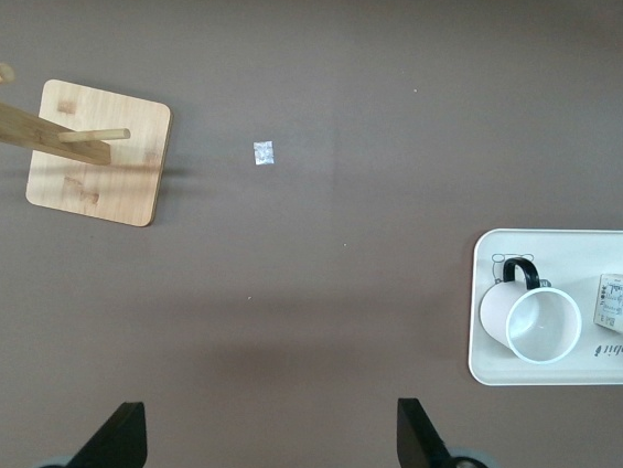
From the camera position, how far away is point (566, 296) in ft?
1.666

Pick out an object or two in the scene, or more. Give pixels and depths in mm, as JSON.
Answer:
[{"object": "rack", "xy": [99, 168], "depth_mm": 545}, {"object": "small white scrap", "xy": [264, 151], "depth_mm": 566}, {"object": "cup", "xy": [541, 321], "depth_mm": 579}, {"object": "tray", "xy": [562, 251], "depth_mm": 601}]

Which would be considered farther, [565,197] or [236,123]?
[565,197]

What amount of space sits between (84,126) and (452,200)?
0.494 m

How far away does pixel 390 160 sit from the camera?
0.579 metres

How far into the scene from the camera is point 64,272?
55.4 cm

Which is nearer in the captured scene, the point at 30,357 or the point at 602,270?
the point at 30,357

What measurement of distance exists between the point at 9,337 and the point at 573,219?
2.583 ft

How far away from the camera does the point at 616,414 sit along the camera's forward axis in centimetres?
61.9

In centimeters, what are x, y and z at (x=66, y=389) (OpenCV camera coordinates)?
(-33.2, 21.0, 56.0)

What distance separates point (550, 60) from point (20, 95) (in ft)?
2.300

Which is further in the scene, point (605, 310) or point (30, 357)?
point (605, 310)

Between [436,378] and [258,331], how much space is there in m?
0.257

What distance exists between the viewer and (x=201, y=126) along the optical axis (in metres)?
0.559

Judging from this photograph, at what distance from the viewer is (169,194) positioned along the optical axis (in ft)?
1.836

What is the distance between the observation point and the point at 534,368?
602mm

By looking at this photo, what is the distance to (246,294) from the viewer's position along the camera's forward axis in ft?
1.877

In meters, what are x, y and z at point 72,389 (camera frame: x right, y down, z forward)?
(-0.324, 0.210, 0.560)
